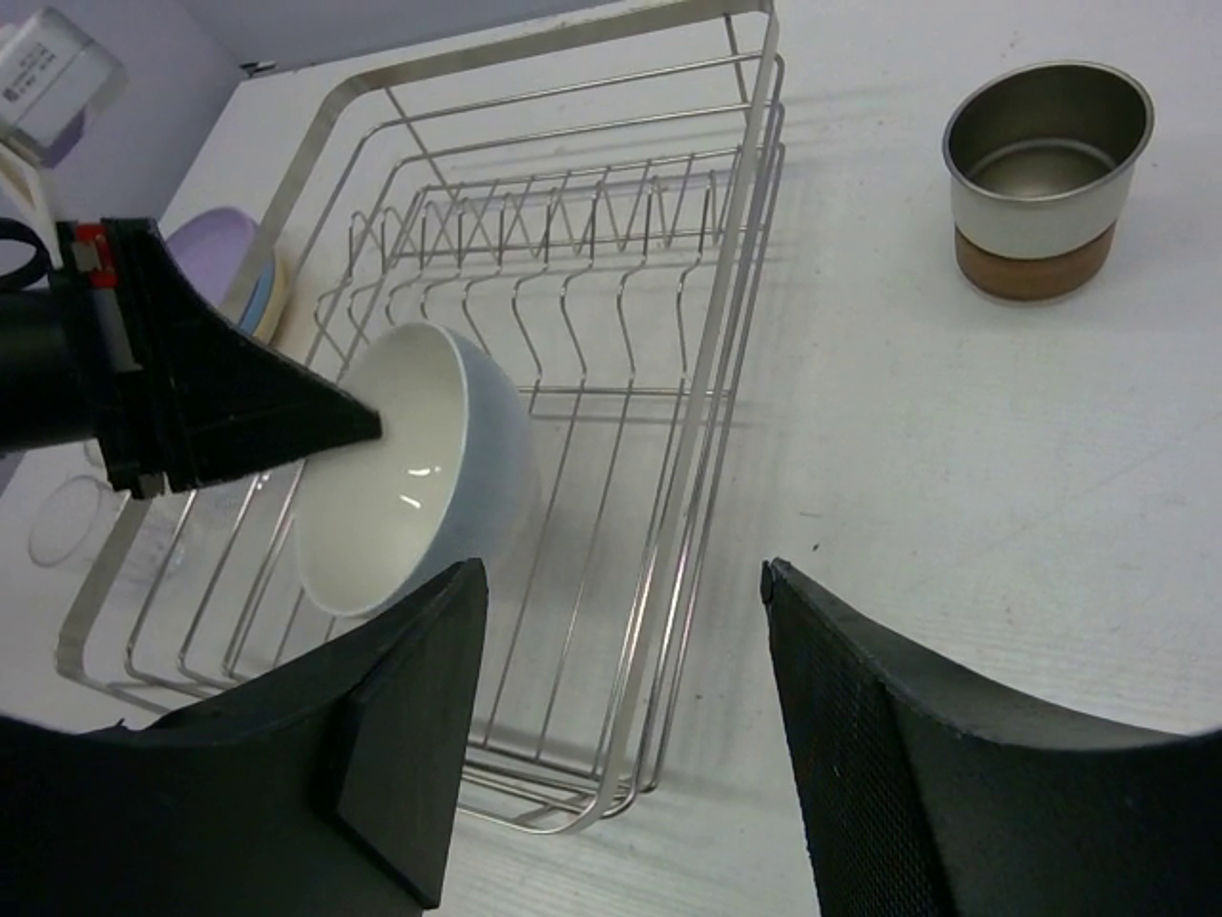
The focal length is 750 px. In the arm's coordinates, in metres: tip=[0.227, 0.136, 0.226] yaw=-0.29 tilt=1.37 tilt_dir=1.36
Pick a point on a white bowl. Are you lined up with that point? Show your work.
White bowl: pixel (426, 497)
Where the gripper would land if lowered straight down: (816, 723)
Offset right in the image ≈ -0.132 m
Offset up in the image ≈ 0.083 m
Image right, in the arm's axes = (cos(yaw), sin(yaw)) = (cos(-0.29), sin(-0.29)) = (0.958, -0.286)
Image up, in the arm's axes = (-sin(yaw), cos(yaw)) = (0.286, 0.958)
Move = offset right × image right + offset up × image up = -0.132 × (0.958, -0.286) + 0.083 × (0.286, 0.958) = (-0.103, 0.117) m
New position = tip + move = (0.227, 0.136) + (-0.103, 0.117) = (0.124, 0.253) m
Distance to move = √((-0.103)² + 0.117²) = 0.156 m
Lined up (within 0.02 m)? 0.156 ≥ 0.02, so no
